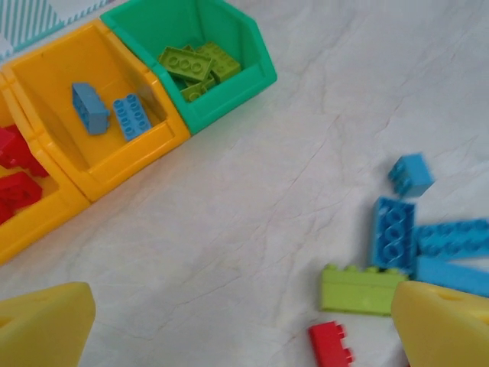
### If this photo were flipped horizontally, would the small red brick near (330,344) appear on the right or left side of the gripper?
Left

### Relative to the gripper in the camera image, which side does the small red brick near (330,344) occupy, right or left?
Right

